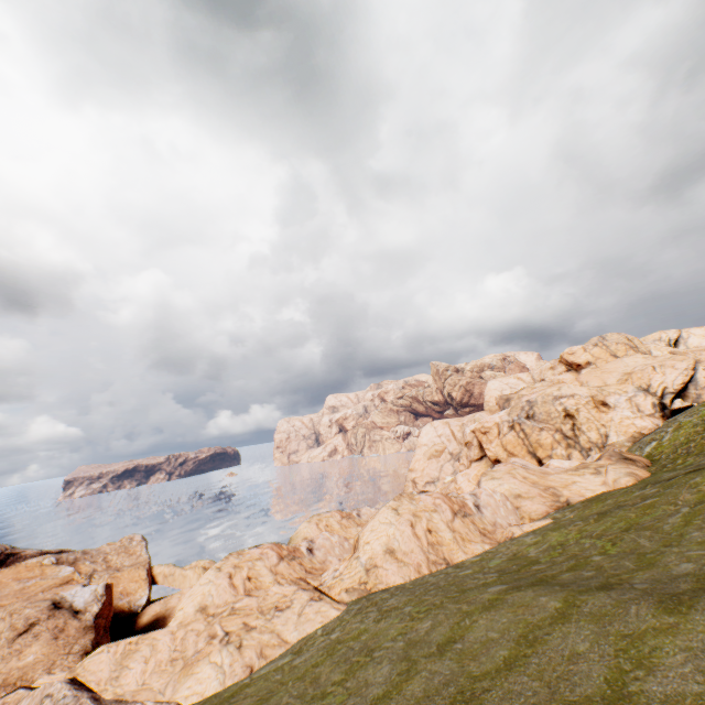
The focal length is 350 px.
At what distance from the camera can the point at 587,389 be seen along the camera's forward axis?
2452 inches

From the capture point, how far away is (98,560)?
60156 mm

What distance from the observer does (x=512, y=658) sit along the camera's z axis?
1050 centimetres

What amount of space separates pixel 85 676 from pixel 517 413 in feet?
212

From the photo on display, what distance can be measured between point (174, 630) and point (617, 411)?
217 feet

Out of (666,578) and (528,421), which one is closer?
(666,578)

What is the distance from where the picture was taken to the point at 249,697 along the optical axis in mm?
15523

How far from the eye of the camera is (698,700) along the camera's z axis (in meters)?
6.99

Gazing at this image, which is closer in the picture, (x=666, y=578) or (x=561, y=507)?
(x=666, y=578)

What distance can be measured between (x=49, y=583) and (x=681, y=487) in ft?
196

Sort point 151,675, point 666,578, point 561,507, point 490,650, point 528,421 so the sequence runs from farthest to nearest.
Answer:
point 528,421 → point 561,507 → point 151,675 → point 666,578 → point 490,650

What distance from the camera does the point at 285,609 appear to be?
73.3ft

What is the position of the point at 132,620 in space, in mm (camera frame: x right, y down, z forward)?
(-27197, 33196, 43625)

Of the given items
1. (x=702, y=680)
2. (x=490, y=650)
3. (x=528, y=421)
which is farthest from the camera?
(x=528, y=421)

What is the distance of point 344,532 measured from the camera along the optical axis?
52.1 metres

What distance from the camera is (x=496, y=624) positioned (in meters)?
12.7

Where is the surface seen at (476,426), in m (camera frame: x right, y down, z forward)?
(25.09, 15.06, 71.38)

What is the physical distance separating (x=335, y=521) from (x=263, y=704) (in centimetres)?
4179

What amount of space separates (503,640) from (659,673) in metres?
4.73

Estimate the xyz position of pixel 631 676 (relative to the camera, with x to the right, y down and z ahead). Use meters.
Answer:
(6.46, 7.51, 8.16)

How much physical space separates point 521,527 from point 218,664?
83.7 feet

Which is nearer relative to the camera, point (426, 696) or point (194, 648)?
point (426, 696)

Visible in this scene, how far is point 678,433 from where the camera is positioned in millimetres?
43594
